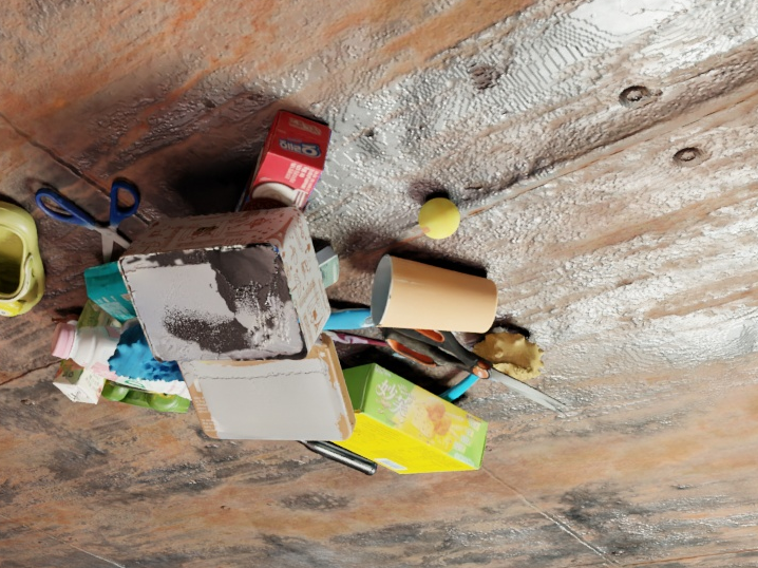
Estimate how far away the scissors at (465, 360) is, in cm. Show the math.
Edge pixels: (383, 333), (567, 407)
Actual size parallel to the image plane ≈ 22.8 cm
Size in the image = sqrt((567 - 383)^2 + (407 - 333)^2) = 198 px
Focal length ≈ 970 px
Depth = focal length * actual size / size in the image = 970 * 22.8 / 198 = 111.7 cm
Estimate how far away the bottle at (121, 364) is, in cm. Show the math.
Edge pixels: (52, 351), (187, 386)
Actual size parallel to the image plane ≈ 16.6 cm
Size in the image = sqrt((187 - 52)^2 + (386 - 351)^2) = 139 px
Depth = focal length * actual size / size in the image = 970 * 16.6 / 139 = 115.8 cm
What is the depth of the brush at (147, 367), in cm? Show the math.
Edge pixels: (118, 344), (370, 327)
Actual size parallel to the image plane ≈ 28.8 cm
Size in the image = sqrt((370 - 118)^2 + (344 - 327)^2) = 253 px
Depth = focal length * actual size / size in the image = 970 * 28.8 / 253 = 110.4 cm
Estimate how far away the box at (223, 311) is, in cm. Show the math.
Edge pixels: (131, 245), (351, 433)
Actual size parallel to the image plane ≈ 29.2 cm
Size in the image = sqrt((351 - 131)^2 + (433 - 245)^2) = 289 px
Depth = focal length * actual size / size in the image = 970 * 29.2 / 289 = 98.0 cm
